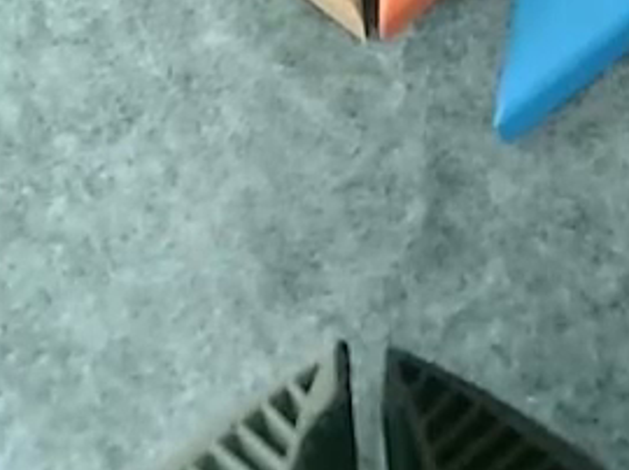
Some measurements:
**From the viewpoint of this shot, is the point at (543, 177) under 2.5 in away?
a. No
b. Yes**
a

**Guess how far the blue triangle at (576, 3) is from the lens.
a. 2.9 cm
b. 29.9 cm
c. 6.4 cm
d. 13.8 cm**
d

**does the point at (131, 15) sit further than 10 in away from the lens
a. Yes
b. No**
b

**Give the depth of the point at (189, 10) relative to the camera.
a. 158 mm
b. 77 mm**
a

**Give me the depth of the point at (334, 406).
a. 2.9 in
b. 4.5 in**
b

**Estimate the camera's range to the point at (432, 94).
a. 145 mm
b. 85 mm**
a

